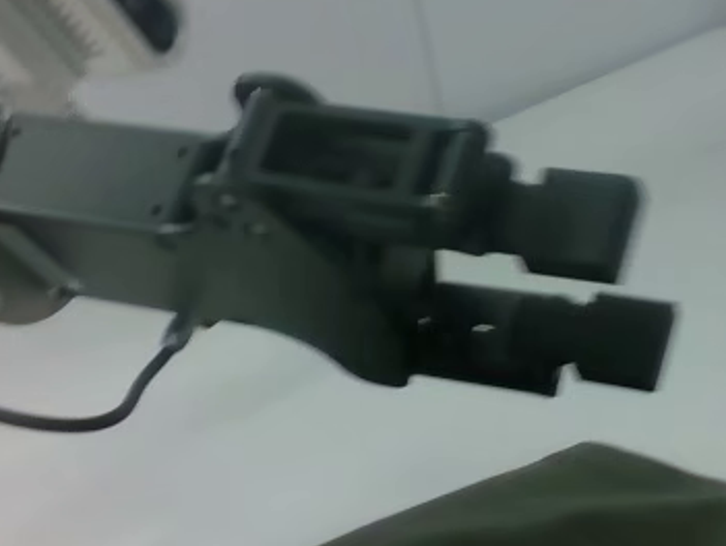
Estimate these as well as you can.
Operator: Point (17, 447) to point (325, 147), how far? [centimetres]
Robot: 41.4 centimetres
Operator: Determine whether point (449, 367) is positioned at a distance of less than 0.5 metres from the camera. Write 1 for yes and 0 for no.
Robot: 1
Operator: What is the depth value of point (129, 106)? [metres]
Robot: 0.899 metres
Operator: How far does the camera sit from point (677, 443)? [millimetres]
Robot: 475 millimetres
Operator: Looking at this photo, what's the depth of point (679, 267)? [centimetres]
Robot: 65.5 centimetres
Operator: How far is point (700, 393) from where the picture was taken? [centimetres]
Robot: 51.0 centimetres
